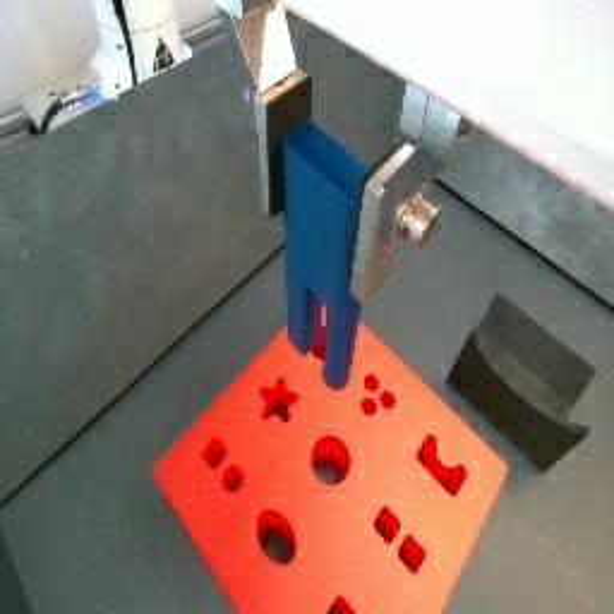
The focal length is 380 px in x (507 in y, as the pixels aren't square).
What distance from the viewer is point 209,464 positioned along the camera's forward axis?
1.163 ft

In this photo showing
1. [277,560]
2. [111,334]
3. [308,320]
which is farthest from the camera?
[111,334]

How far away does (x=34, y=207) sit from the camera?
1.171 feet

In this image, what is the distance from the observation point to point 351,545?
308 mm

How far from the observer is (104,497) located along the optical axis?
1.197ft

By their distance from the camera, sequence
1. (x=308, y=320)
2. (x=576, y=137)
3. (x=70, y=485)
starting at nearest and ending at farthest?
(x=576, y=137) < (x=308, y=320) < (x=70, y=485)

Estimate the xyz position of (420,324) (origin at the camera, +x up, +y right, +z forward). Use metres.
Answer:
(-0.015, 0.154, 0.476)

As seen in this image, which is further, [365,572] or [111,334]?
[111,334]

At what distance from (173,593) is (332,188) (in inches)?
12.64

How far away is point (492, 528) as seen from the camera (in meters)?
0.364

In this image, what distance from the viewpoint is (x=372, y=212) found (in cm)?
11.6

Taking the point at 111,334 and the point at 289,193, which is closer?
the point at 289,193

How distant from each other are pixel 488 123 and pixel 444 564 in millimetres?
307

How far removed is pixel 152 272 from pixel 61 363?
11.5cm

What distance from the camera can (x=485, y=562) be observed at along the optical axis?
350mm

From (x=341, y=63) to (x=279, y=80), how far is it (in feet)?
1.352

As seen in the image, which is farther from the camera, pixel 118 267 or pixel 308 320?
pixel 118 267

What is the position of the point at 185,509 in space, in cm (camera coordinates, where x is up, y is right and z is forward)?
(-12.7, -9.6, 31.6)

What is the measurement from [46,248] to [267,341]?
0.787ft

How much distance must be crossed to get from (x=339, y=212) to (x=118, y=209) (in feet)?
1.128

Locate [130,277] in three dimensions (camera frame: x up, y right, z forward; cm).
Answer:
(2.7, -18.6, 41.3)

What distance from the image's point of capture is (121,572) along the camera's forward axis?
336 millimetres

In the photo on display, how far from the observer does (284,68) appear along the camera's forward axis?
13.6 cm
